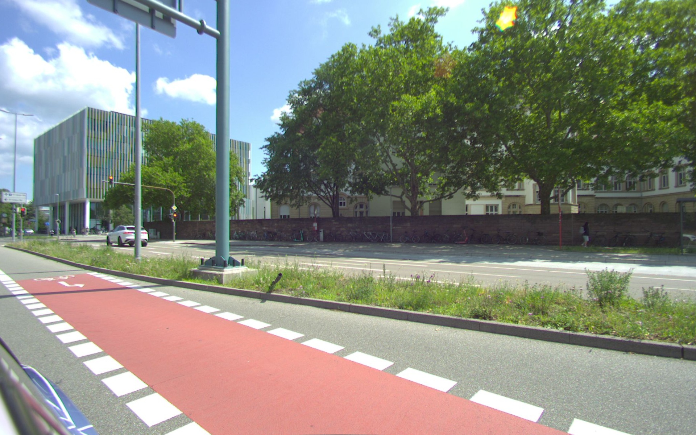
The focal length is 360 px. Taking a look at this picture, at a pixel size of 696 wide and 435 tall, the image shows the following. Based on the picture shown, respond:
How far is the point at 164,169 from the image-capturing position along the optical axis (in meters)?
45.0

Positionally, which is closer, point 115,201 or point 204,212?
point 115,201

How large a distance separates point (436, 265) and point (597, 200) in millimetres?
55003

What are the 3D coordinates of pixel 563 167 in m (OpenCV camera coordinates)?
(12.67, -2.73, 20.79)

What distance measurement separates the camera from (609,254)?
17462 mm

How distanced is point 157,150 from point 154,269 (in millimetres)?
46569

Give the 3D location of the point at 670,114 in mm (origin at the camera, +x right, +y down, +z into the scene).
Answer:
(15813, -4767, 17428)

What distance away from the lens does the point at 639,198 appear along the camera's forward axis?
56111 millimetres

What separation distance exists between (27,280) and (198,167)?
4087 cm

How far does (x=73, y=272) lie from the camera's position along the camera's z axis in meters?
11.4

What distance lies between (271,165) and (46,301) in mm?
26098

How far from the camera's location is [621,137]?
18502 millimetres

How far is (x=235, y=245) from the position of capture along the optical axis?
33295mm

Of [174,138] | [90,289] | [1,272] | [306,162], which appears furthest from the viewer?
[174,138]

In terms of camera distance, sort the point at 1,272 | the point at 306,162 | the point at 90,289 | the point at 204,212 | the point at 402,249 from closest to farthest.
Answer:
the point at 90,289, the point at 1,272, the point at 402,249, the point at 306,162, the point at 204,212

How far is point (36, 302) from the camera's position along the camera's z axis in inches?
274

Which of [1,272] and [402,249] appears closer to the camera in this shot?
[1,272]

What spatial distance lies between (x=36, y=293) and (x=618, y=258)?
20.3 meters

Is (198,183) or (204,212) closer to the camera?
(198,183)

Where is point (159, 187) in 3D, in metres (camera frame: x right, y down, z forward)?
(-21.07, -3.27, 41.60)

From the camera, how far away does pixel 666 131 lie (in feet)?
57.8

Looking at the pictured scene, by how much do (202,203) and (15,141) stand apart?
976 inches

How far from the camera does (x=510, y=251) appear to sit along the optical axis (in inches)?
811
